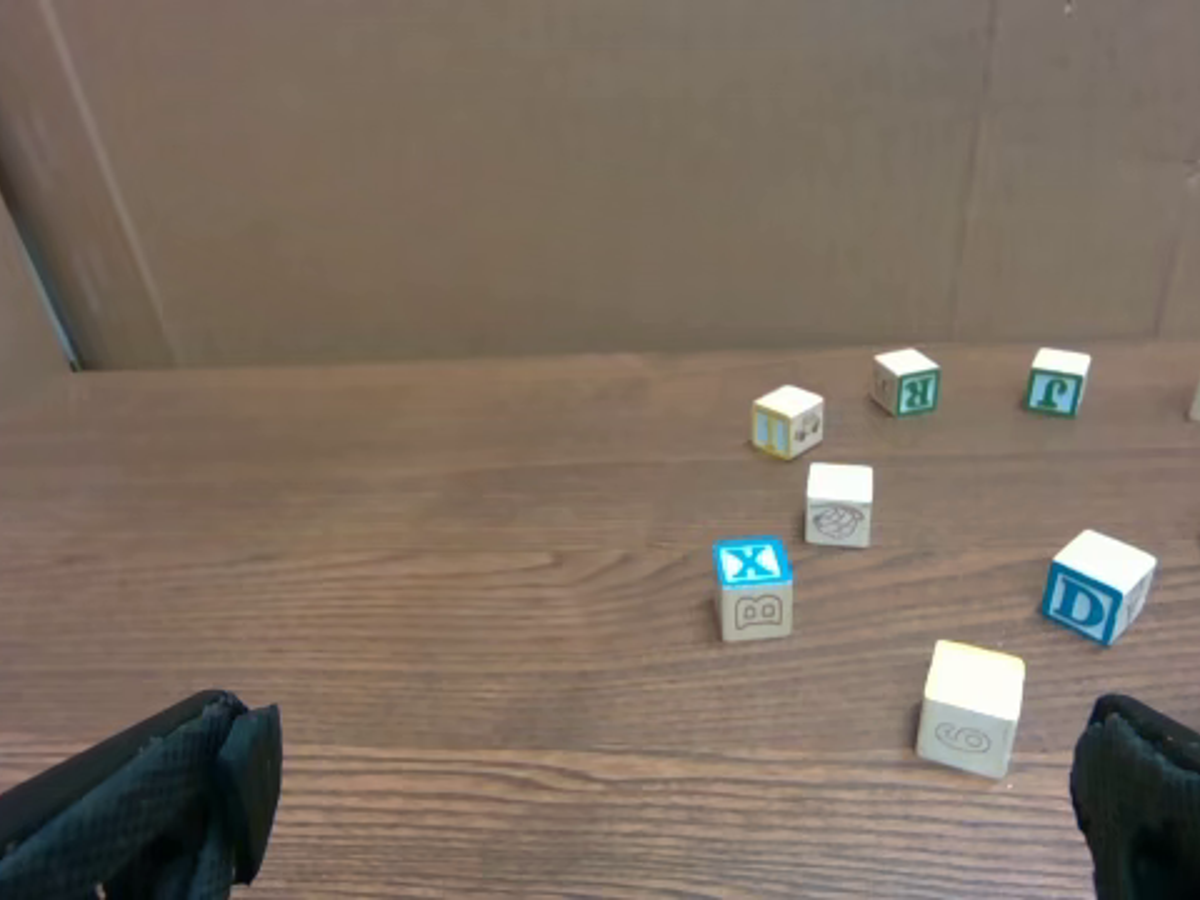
Question: Please, the length of the pale cube at (978,676) in centimeters? Roughly is fine. Just the number.
Answer: 4

Question: How much distance separates the camera from the white cube at (838,496) in centimeters? Roughly is fine. Just the number.
Answer: 38

Question: Does the white cube at (838,496) stretch wider than 6 centimeters? Yes or no?
Answer: no

